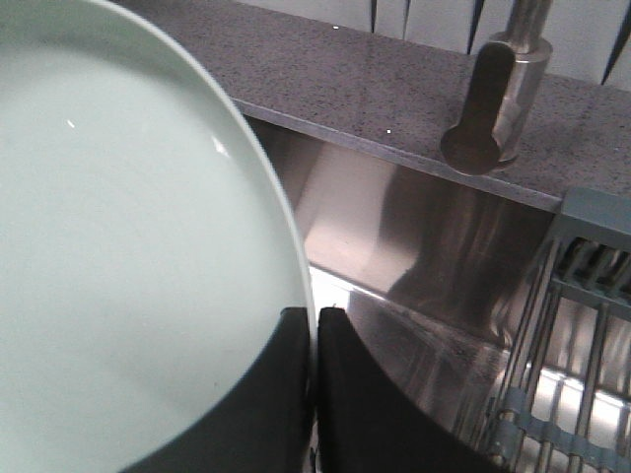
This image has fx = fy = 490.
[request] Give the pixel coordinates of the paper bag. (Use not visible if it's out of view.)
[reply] not visible
